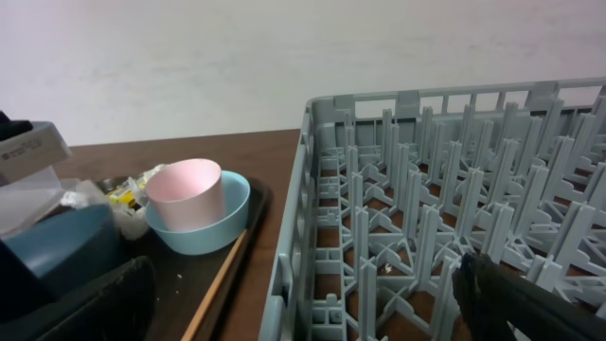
what's the forward distance to the cup at pixel (184,188) from the fingertips along the tool axis
In mm, please. Number only.
227
How far is the stick at pixel (199,316) displaced vertically from the end effector's aim, in the end effector frame? In mm, please.
155 down
how much do we shift the wrist sideways to center the fingers on the stick at pixel (199,316)
In mm, please.
88 to the left
How much further along its pointing direction must the tool tip go to reach the level of the pale blue bowl at pixel (203,241)? In mm, please. Number only.
181
How much lateral travel brings the tool tip in line with the cup at pixel (184,188)? In mm, please.
130 to the left
